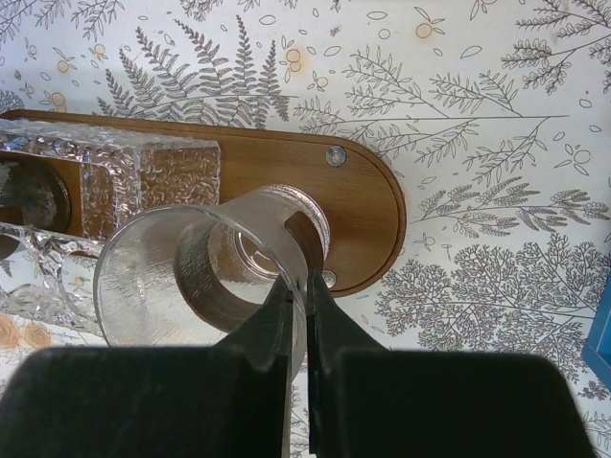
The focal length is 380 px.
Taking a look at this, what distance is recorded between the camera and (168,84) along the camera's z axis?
0.845 ft

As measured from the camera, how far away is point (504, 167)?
8.85 inches

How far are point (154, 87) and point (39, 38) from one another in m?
0.10

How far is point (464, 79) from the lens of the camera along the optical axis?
21.8 cm

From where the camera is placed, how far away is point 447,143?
22.9cm

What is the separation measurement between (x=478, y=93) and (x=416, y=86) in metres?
0.04

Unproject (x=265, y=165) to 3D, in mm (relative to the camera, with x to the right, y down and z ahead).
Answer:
(-24, -38, 228)

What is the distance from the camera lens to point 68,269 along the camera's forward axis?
0.31 metres

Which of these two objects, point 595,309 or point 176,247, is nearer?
point 176,247

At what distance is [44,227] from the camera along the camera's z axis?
249mm

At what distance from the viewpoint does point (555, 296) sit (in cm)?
23.6

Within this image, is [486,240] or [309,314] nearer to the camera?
[309,314]

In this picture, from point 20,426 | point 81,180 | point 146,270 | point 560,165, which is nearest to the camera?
point 20,426

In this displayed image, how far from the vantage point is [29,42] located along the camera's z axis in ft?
0.89

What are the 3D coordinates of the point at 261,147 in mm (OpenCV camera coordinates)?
(-26, -49, 226)

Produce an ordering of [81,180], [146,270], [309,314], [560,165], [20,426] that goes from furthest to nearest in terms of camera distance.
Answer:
[81,180] > [560,165] > [146,270] > [309,314] > [20,426]

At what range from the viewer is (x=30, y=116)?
25.5 centimetres

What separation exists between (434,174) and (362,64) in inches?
3.17

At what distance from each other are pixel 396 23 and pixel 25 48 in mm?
264

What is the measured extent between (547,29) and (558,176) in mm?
82

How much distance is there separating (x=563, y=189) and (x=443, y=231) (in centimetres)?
7.2

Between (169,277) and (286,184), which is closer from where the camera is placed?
(169,277)

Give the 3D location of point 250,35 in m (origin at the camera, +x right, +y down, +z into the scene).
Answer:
(-0.035, -0.122, 0.238)
